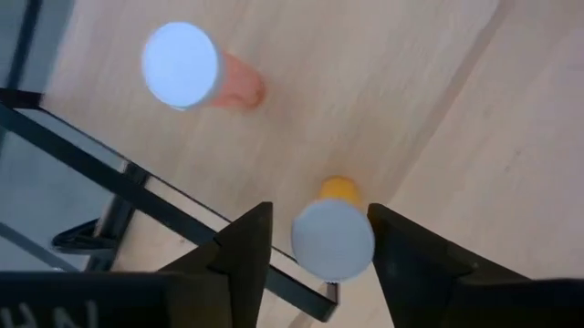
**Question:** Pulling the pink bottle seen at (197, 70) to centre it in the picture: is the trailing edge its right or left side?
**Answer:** left

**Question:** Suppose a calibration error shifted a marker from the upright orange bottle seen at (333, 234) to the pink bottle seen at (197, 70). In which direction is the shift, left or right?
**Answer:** left

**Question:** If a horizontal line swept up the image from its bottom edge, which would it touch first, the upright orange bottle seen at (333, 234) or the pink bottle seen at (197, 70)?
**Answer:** the upright orange bottle

